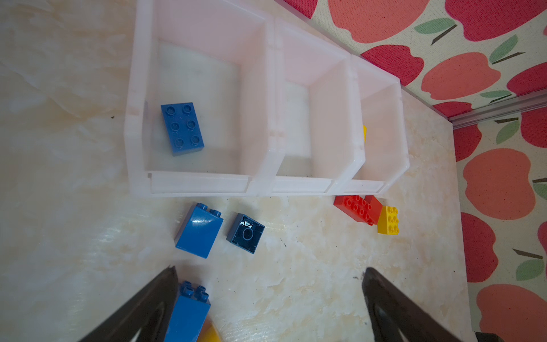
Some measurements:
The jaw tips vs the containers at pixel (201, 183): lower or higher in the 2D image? lower
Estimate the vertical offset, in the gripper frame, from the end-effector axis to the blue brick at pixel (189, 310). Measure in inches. 3.8 inches down
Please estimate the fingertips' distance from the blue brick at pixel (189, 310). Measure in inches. 4.9 inches
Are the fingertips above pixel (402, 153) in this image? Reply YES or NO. NO
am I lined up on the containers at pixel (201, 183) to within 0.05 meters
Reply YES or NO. NO
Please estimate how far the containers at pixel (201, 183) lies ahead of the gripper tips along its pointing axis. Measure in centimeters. 9.5 centimeters
